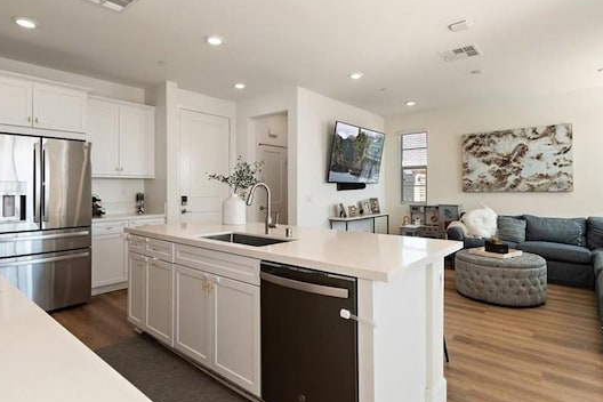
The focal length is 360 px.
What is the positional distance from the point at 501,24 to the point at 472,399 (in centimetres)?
301

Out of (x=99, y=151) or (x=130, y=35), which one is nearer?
(x=130, y=35)

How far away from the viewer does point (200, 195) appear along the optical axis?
540 cm

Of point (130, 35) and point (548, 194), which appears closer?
point (130, 35)

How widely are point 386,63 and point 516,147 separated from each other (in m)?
2.97

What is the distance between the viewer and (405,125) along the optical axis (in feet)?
22.5

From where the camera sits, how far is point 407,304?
68.6 inches

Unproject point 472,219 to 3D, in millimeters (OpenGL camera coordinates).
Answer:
(2518, -283, -5290)

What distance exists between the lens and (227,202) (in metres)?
3.14

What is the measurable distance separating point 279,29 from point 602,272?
12.1 feet

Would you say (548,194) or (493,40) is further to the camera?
(548,194)

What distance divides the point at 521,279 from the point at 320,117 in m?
3.32

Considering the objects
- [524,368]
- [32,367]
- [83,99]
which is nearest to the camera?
[32,367]

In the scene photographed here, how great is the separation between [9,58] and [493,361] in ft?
17.8

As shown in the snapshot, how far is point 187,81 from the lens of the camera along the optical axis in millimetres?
4756

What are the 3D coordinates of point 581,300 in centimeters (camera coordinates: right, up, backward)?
(306, -109, -388)

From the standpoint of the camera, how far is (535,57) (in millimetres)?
3985

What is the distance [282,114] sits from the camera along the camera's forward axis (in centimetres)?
538

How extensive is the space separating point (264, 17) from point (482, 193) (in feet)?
15.4

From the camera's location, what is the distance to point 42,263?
365 cm

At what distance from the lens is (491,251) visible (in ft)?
13.3

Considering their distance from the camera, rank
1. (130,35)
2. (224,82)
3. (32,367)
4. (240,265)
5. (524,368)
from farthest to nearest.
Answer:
(224,82)
(130,35)
(524,368)
(240,265)
(32,367)

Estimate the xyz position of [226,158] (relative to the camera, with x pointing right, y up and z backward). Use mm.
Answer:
(-1182, 671, -5710)
